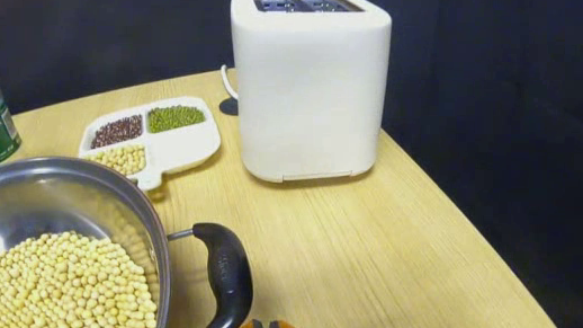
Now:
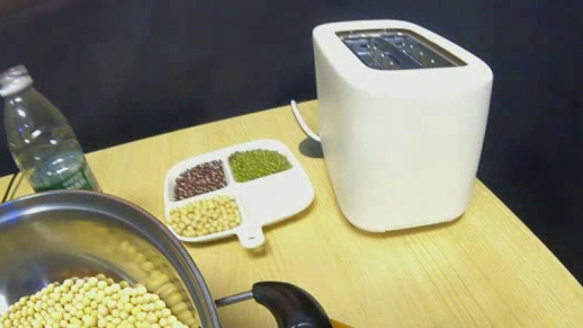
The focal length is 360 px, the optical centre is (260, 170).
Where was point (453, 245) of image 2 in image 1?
[355, 200]
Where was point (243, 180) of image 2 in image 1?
[156, 132]
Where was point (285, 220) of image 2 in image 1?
[188, 169]
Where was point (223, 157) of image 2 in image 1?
[143, 112]
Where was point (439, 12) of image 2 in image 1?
out of view
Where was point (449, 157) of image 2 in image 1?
[350, 106]
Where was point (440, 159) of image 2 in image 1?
[340, 108]
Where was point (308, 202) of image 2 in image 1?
[212, 152]
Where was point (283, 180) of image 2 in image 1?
[192, 132]
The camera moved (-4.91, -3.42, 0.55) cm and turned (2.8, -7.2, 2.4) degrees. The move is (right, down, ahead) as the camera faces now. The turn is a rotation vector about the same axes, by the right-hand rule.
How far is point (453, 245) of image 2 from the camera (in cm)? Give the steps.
In image 1: (355, 200)
Lens distortion: too large to triangulate
Depth: about 27.3 cm
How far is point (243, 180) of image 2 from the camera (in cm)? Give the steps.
In image 1: (156, 132)
Lens distortion: too large to triangulate
Depth: about 38.6 cm
